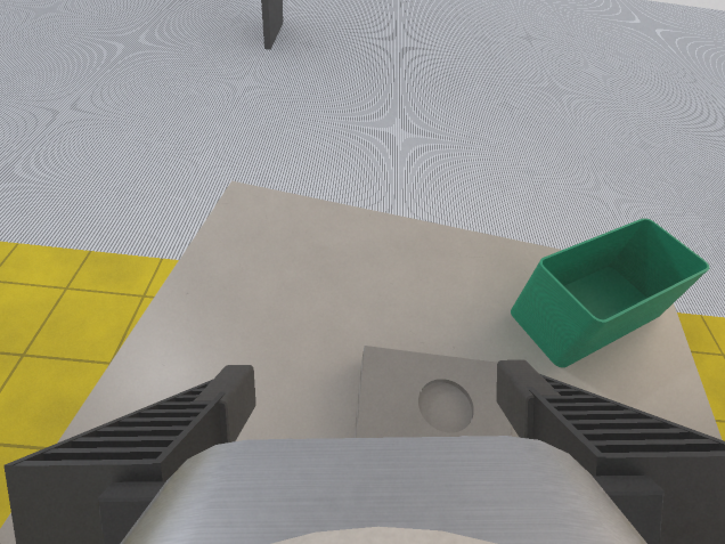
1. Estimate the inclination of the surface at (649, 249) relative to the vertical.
about 0°
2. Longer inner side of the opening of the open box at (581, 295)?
about 12.4 cm
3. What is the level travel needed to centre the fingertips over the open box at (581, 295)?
about 24.5 cm
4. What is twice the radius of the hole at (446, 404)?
about 3.6 cm
